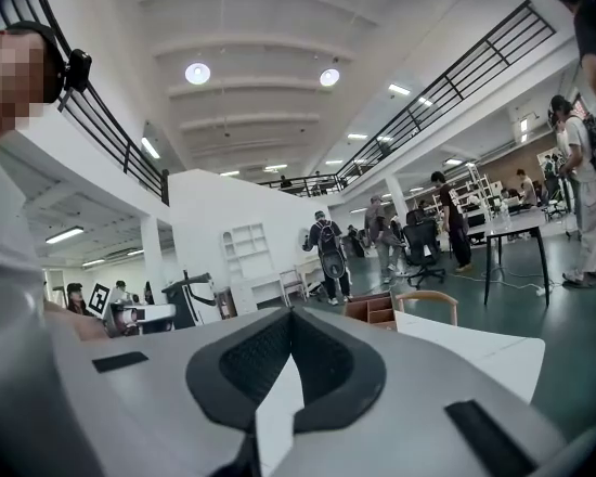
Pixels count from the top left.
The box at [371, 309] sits 0.59 metres from the camera.
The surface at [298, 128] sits 5.98 metres from the camera.
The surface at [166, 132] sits 3.20 metres from the camera.
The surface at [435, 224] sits 1.93 metres from the camera.
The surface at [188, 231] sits 3.13 metres from the camera.
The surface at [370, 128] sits 5.97 metres from the camera.
